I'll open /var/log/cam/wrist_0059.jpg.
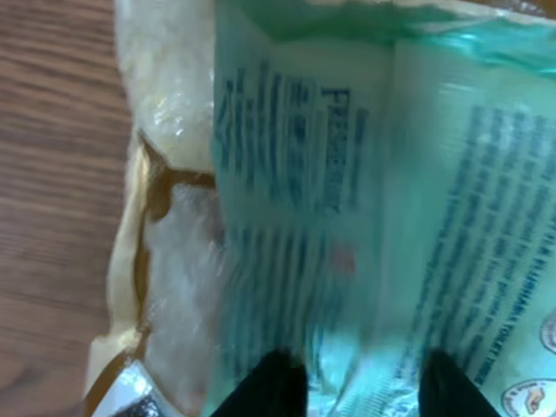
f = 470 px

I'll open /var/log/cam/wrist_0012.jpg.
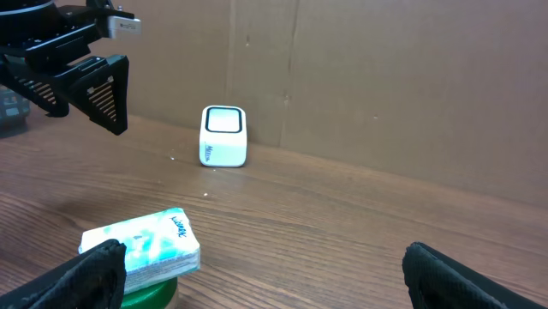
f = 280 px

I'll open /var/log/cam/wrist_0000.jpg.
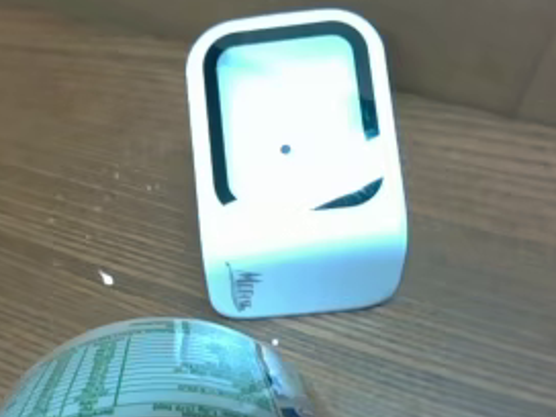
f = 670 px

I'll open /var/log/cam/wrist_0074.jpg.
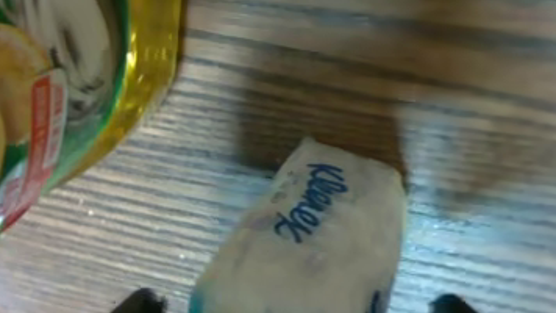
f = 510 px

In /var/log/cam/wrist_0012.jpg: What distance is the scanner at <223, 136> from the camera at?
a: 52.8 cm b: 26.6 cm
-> a
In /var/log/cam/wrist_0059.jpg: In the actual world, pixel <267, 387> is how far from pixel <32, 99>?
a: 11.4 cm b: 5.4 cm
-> a
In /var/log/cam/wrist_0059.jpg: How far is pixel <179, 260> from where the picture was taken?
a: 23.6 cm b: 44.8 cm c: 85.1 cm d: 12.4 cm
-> d
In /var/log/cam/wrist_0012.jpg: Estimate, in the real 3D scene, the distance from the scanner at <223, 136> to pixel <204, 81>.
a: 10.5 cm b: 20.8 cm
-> b
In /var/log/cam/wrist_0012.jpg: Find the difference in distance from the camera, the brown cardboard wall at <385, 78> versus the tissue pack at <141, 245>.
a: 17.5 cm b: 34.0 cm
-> b
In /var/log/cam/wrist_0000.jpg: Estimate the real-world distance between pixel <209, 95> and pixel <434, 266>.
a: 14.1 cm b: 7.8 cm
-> a
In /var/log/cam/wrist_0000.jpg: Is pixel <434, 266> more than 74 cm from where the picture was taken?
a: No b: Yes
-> a
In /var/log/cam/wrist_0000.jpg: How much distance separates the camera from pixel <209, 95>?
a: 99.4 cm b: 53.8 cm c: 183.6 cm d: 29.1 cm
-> d
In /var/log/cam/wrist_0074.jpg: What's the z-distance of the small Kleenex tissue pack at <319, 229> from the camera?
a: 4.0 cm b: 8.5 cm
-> b
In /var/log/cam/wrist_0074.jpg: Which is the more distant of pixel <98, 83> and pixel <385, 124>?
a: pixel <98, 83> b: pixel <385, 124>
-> b
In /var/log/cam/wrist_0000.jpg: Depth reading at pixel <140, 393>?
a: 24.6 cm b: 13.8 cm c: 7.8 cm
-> c
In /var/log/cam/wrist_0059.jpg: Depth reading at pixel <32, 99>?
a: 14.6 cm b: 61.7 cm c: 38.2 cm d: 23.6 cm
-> a
